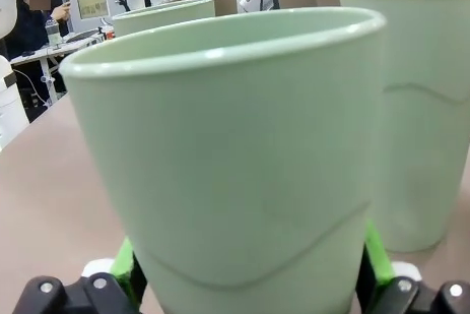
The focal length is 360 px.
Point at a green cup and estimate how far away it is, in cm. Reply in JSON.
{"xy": [239, 151], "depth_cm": 5.9}
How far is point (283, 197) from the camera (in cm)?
6.4
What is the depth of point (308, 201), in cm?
6.6
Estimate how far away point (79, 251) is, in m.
0.260
